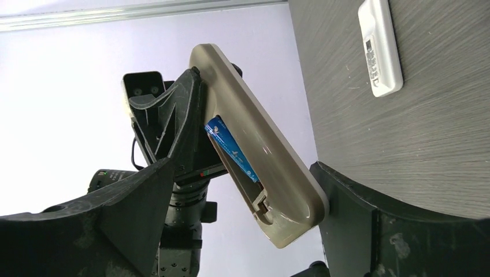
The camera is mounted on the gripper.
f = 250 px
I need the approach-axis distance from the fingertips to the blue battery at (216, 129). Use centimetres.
1.3 centimetres or so.
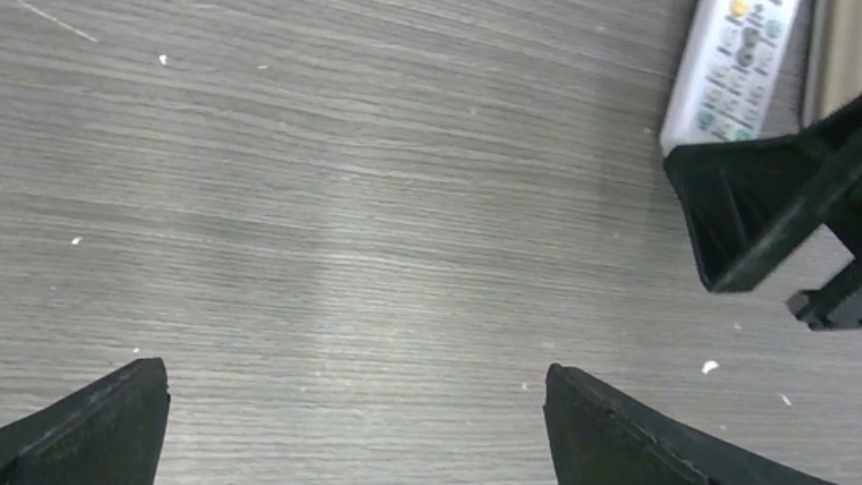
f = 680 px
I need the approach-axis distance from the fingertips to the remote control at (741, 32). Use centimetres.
21.2 centimetres or so.
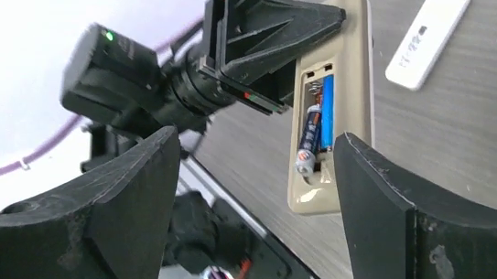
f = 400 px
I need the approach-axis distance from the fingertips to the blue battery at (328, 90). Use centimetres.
5.6 centimetres or so.
